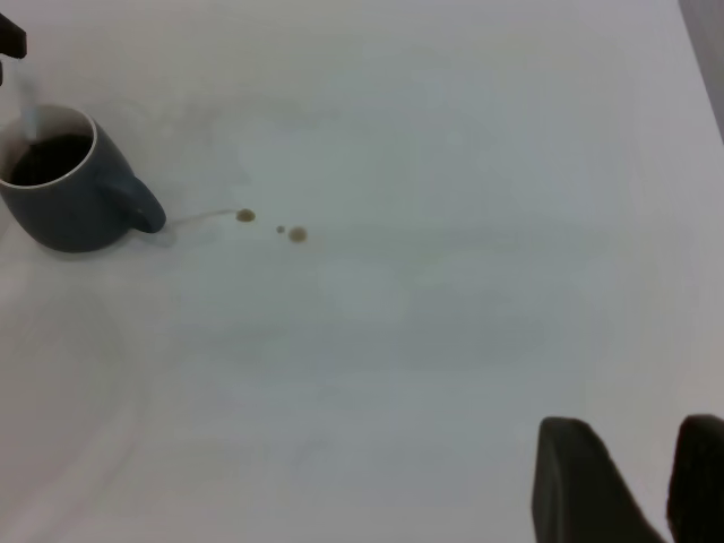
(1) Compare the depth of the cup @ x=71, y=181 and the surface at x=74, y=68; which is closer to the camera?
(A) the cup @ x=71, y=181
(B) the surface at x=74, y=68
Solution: A
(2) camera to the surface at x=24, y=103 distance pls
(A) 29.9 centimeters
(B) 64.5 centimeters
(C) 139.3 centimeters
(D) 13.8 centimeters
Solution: B
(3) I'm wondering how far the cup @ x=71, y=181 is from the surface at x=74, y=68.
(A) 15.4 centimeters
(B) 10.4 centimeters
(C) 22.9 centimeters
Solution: C
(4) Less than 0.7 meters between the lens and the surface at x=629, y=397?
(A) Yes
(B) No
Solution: A
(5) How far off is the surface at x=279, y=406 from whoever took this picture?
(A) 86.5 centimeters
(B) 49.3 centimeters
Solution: B
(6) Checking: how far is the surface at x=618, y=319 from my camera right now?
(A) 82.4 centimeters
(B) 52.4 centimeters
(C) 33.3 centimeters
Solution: B
